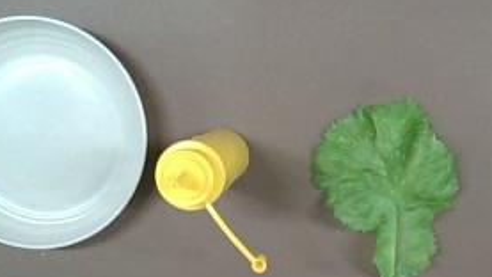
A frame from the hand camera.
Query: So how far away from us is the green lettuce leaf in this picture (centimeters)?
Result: 59 cm
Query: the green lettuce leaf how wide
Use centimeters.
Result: 11 cm
